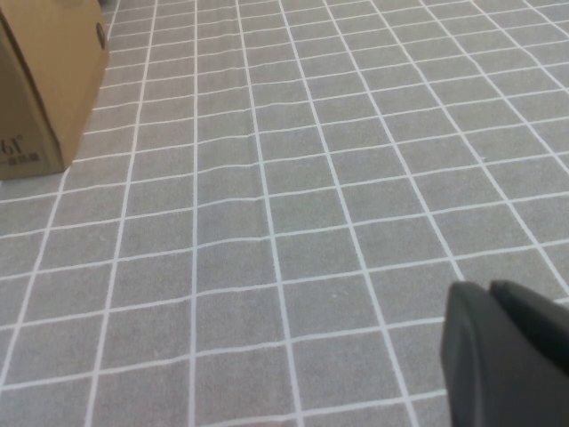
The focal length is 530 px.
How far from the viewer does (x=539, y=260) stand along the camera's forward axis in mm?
299

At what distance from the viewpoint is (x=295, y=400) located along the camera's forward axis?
24.7 cm

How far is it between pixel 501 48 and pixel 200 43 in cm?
29.1

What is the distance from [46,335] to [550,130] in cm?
35.9

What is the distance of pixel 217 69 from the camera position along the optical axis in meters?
0.507

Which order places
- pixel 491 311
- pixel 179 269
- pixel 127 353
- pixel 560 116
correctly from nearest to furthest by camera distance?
pixel 491 311, pixel 127 353, pixel 179 269, pixel 560 116

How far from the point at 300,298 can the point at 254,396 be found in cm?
6.2

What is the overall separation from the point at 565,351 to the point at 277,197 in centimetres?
27.6

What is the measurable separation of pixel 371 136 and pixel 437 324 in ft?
0.574

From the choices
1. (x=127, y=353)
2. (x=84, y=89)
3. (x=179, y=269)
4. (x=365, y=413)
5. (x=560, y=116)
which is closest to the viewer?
(x=365, y=413)

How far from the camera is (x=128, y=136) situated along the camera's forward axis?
0.432m

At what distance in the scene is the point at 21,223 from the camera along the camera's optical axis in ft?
1.187

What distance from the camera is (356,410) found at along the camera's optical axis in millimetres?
241

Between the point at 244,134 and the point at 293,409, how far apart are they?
235 mm

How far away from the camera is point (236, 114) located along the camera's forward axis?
0.443 m

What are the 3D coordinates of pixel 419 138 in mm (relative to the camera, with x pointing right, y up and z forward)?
(105, 60, 396)

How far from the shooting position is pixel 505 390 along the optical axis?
3.05 inches

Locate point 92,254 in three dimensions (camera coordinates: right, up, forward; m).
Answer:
(-0.114, -0.022, 0.332)

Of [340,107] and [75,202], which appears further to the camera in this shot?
[340,107]

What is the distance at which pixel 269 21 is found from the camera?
1.902ft

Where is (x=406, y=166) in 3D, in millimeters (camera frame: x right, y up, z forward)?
(90, 36, 371)

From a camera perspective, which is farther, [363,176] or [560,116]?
[560,116]

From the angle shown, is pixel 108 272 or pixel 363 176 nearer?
pixel 108 272
